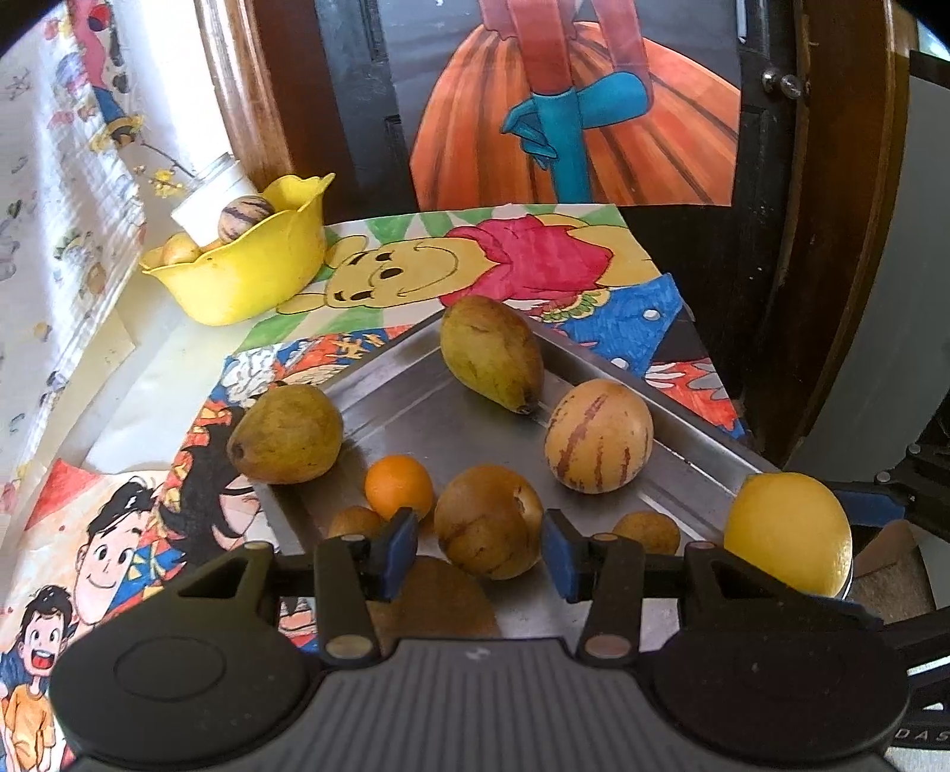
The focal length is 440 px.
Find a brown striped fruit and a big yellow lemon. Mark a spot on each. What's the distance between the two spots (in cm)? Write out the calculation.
Brown striped fruit: pixel (488, 521), depth ≈ 14.4 cm
Big yellow lemon: pixel (787, 540), depth ≈ 12.1 cm
Difference across the image ≈ 10.4 cm
Depth difference = 14.4 - 12.1 = 2.3 cm
Straight-line distance = sqrt(difference across the image^2 + depth difference^2) = sqrt(10.4^2 + 2.3^2) = 10.7 cm
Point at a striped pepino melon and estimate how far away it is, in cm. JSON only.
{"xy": [598, 437], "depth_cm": 18.0}
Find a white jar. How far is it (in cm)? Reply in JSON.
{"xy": [214, 195], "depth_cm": 30.1}
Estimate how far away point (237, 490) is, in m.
0.242
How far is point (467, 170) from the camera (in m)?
0.660
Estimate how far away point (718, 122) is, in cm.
56.7
